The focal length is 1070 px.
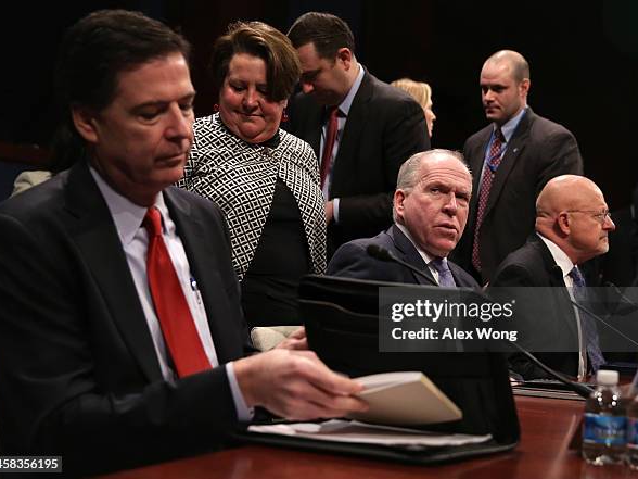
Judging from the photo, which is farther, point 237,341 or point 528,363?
point 528,363

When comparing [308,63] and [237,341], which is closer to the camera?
[237,341]

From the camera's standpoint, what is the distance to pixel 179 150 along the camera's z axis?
1871mm

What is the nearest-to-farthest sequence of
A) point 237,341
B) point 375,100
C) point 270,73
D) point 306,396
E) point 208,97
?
1. point 306,396
2. point 237,341
3. point 270,73
4. point 375,100
5. point 208,97

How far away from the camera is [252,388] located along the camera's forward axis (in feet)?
5.32

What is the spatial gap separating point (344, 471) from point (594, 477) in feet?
1.19

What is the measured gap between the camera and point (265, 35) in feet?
10.6

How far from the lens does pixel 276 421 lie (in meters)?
1.87

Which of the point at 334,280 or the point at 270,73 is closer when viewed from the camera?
the point at 334,280

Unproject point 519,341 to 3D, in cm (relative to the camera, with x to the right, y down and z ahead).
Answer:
(66, 34, 353)

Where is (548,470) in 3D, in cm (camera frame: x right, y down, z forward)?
(34, 34, 159)

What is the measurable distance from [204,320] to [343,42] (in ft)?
7.61

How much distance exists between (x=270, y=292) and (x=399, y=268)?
41 cm

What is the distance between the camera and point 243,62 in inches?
128

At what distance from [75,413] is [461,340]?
63 centimetres

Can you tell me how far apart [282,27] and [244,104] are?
308cm

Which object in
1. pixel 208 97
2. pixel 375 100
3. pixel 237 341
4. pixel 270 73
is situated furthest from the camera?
pixel 208 97

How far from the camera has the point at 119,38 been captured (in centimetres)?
182

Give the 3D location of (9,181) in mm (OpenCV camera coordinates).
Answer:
(-1371, -255, 4742)

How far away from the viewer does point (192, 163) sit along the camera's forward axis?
3.26 meters

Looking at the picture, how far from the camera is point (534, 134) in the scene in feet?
17.7

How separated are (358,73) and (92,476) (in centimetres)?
270

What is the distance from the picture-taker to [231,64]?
327 centimetres
